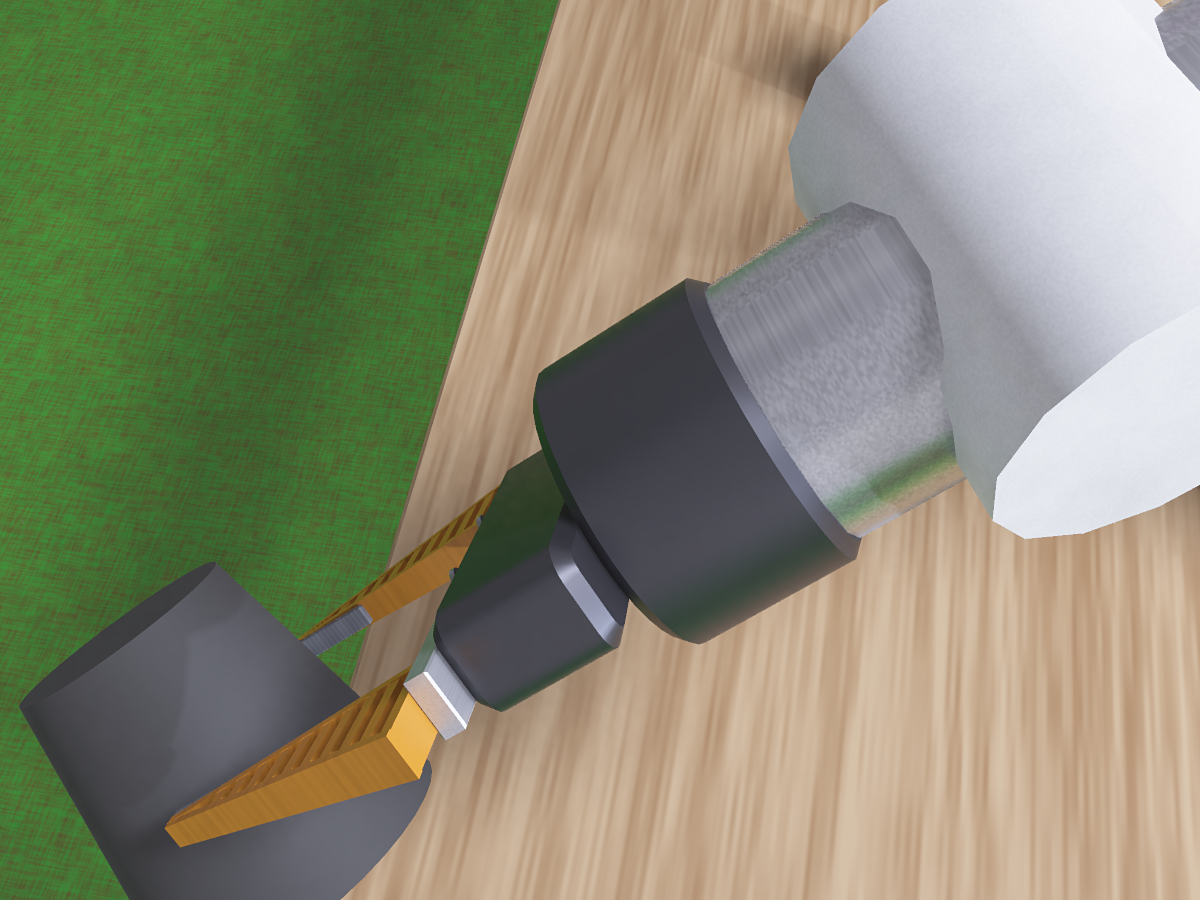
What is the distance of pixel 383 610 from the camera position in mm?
378

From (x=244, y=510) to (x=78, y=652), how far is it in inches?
51.81

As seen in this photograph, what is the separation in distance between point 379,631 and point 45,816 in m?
1.092

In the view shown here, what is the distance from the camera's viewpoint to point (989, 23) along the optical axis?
10.42 inches

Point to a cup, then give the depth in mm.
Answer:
[195,731], 313 mm

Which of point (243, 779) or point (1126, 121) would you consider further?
point (243, 779)

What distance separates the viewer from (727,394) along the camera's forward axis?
0.271 meters

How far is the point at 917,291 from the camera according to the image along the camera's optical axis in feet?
0.865

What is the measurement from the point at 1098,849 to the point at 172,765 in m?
0.325

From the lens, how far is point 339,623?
37.8 cm

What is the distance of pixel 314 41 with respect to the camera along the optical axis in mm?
2094

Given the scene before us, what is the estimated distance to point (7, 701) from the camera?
150.3cm

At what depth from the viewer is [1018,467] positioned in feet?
0.834

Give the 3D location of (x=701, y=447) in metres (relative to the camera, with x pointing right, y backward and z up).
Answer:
(0.021, -0.272, 0.001)

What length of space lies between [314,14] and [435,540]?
6.328 feet

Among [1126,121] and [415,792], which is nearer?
[1126,121]

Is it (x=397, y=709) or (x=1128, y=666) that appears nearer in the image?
(x=397, y=709)

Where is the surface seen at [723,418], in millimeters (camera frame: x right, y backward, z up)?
(25, -270, 6)
